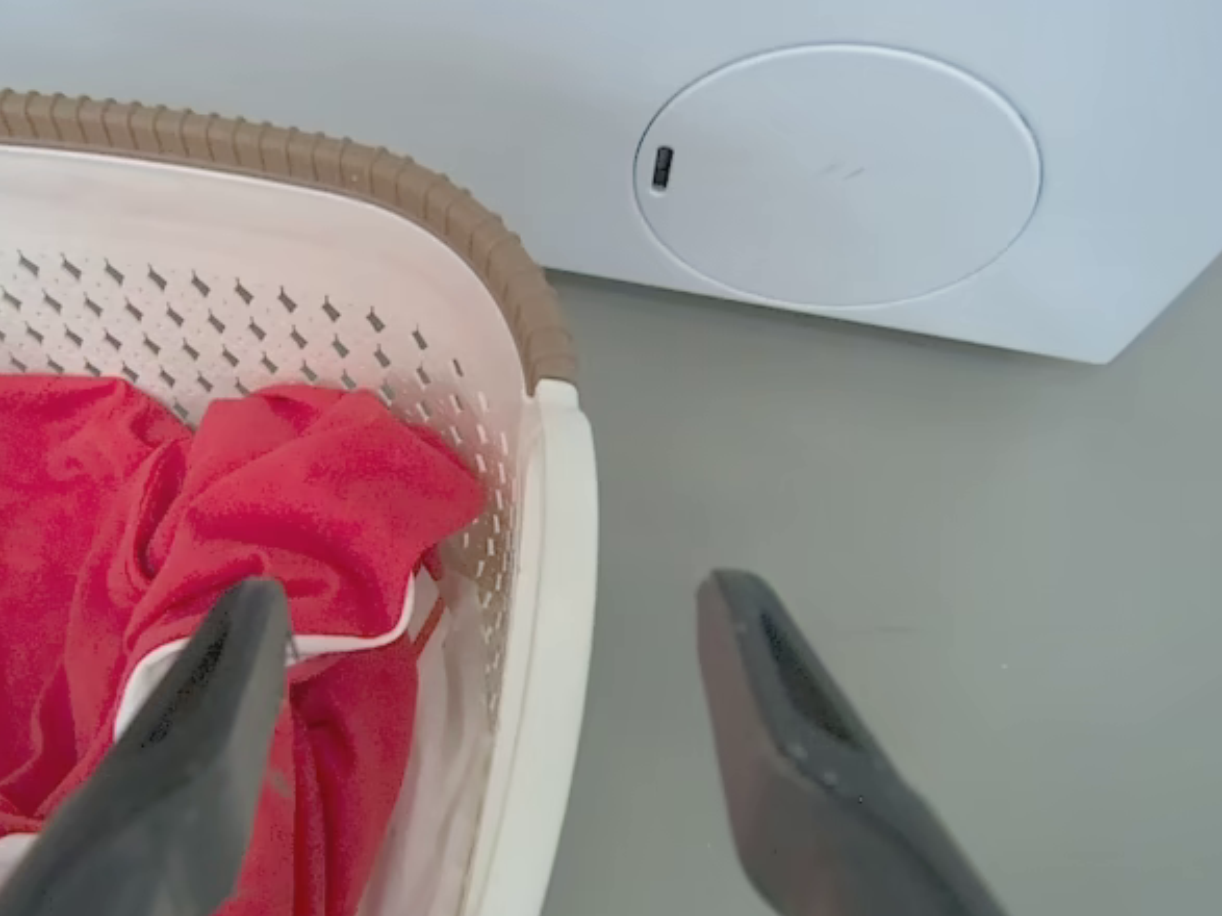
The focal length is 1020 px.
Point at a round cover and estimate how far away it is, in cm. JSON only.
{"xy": [833, 180], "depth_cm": 25.5}
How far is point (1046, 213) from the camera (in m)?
0.25
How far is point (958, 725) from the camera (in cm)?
32.4
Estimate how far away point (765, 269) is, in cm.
29.7
